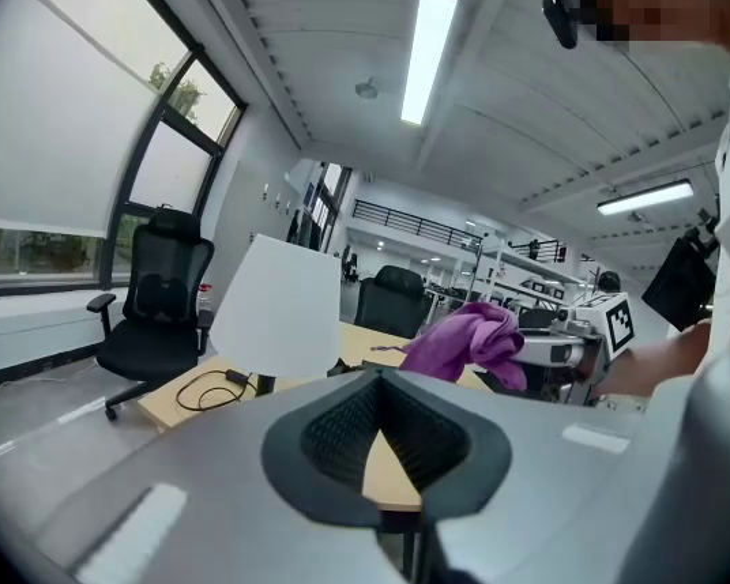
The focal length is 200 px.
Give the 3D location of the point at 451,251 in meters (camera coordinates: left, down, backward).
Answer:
(-1.954, -0.902, -4.341)

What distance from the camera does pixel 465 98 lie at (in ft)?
4.295

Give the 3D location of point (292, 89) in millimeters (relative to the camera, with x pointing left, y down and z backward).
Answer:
(920, -2380, -1705)

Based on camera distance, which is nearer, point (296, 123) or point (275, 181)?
point (275, 181)

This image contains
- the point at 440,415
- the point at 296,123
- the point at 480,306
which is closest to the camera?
the point at 440,415

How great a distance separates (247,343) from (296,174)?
366.5cm

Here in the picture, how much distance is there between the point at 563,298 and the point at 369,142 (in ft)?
12.787

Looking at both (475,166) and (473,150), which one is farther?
(475,166)

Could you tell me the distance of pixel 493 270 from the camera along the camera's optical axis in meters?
2.514

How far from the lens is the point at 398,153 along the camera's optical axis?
2.644 metres

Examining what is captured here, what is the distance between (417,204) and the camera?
4.337 meters

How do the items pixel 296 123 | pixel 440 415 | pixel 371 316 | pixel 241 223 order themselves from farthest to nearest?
pixel 296 123 > pixel 241 223 > pixel 371 316 > pixel 440 415

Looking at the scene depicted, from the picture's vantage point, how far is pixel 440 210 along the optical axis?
4325 mm

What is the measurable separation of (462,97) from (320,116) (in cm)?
185.3

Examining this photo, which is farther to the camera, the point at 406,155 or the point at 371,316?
the point at 406,155

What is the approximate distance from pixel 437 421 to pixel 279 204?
104.02 inches

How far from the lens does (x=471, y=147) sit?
1982 millimetres

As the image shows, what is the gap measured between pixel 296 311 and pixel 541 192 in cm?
365.3

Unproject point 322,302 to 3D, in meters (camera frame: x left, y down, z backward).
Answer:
(0.063, 0.017, -0.302)

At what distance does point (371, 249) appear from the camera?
4.612 metres

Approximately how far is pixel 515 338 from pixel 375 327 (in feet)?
4.168

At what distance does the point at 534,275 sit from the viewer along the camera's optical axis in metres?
2.735

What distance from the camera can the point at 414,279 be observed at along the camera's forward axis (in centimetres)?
140.8
